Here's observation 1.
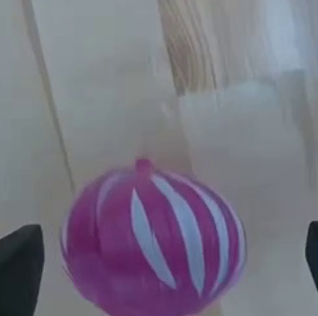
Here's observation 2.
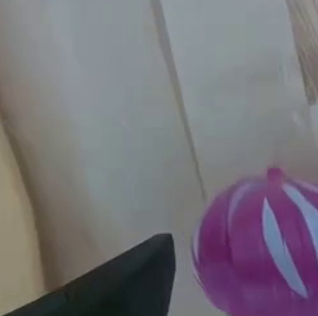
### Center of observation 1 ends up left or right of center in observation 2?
Right.

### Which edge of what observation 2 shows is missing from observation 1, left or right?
Left.

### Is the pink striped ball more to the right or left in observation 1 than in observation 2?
Left.

